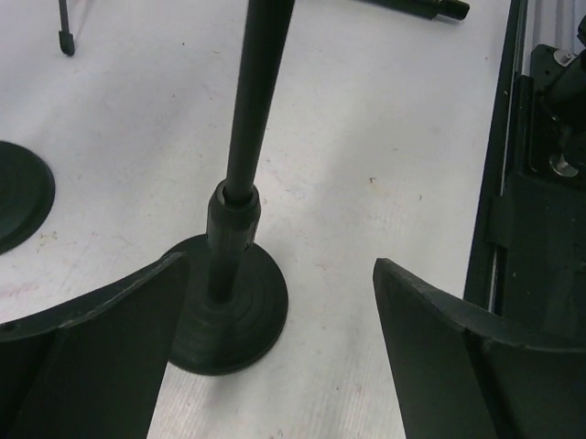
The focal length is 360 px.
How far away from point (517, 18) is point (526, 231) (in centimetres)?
31.8

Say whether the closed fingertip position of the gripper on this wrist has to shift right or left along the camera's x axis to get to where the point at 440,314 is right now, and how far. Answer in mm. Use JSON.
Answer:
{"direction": "right", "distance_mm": 41}

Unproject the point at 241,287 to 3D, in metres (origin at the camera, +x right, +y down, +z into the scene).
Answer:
(-0.040, 0.051, 0.287)

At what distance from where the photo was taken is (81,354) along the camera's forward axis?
0.077 meters

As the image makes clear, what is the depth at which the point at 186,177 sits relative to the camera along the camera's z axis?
33.3 cm

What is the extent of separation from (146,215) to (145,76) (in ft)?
0.531

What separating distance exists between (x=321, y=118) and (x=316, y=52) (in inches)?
3.74

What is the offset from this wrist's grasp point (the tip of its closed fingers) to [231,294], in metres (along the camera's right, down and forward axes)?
(-0.041, 0.037, 0.125)

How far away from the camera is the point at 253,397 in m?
0.266

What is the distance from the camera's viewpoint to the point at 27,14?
0.394 meters

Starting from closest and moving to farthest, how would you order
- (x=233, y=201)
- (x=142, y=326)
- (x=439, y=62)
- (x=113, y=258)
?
(x=142, y=326)
(x=233, y=201)
(x=113, y=258)
(x=439, y=62)

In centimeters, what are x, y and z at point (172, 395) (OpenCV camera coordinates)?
(-8.7, 12.6, 26.1)

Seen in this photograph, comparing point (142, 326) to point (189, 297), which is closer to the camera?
point (142, 326)

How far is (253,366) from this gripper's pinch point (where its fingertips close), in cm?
15.7

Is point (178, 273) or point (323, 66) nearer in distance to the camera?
point (178, 273)

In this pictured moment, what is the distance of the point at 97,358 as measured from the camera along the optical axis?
8.3 centimetres

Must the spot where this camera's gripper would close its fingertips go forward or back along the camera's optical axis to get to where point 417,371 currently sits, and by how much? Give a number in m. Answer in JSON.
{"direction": "back", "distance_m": 0.052}

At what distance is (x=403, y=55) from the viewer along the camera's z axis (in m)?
0.424

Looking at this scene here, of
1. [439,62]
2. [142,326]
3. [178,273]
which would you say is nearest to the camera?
[142,326]

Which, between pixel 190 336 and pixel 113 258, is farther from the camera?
pixel 113 258

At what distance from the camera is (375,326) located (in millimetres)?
296

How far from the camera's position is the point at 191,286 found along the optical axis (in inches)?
11.15

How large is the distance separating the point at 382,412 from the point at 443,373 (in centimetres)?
22.2

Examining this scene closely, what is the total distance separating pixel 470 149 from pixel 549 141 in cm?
8.9

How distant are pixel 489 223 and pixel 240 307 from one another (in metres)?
0.254

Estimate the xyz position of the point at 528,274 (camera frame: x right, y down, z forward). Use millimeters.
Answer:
(219, 47, 328)

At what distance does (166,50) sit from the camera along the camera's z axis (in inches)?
15.43
